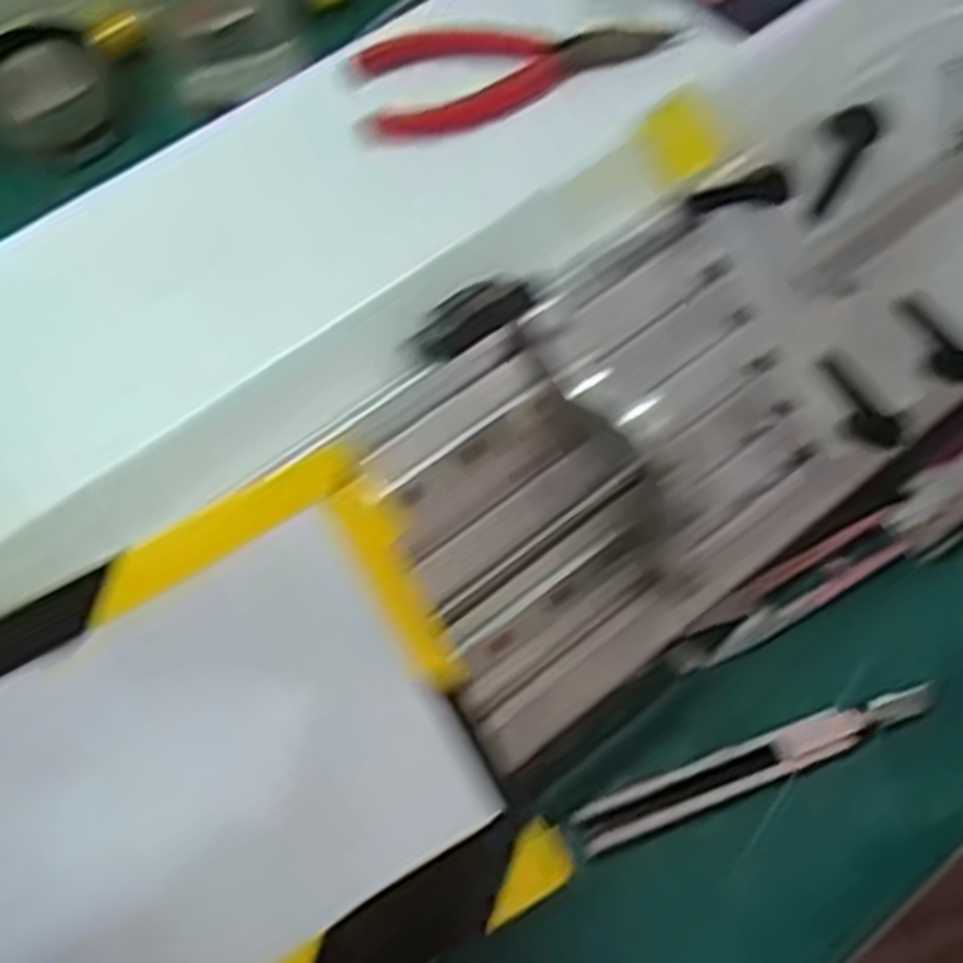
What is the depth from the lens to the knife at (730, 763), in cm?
41.9
